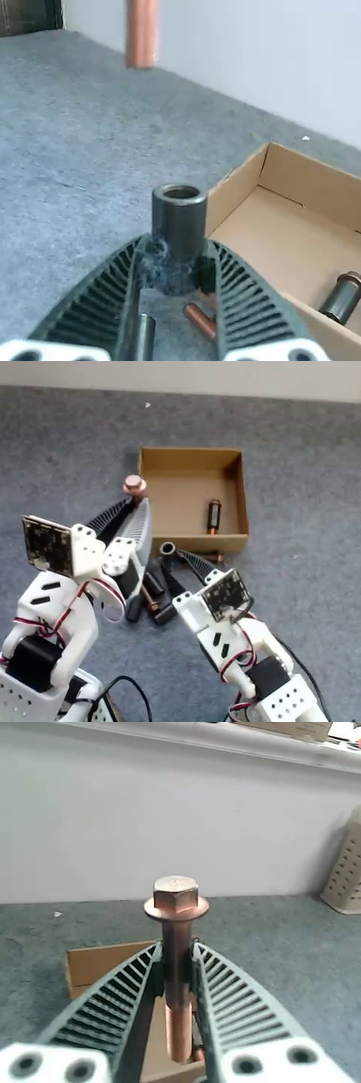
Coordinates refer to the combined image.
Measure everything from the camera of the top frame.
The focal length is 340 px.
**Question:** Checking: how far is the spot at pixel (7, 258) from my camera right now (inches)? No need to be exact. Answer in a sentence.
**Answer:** In this image, the depth of the spot at pixel (7, 258) is roughly 10 in.

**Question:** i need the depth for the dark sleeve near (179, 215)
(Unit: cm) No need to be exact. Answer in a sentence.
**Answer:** The depth of the dark sleeve near (179, 215) is 10 cm.

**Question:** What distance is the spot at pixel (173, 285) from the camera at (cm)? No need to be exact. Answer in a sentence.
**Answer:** The depth of the spot at pixel (173, 285) is 11 cm.

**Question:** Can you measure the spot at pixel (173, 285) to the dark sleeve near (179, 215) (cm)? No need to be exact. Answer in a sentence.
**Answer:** A straight line from the spot at pixel (173, 285) to the dark sleeve near (179, 215) would be 2 cm long.

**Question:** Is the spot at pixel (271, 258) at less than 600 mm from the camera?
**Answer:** Yes.

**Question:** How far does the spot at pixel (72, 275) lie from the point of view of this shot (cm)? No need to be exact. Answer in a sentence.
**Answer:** The spot at pixel (72, 275) is at a depth of 24 cm.

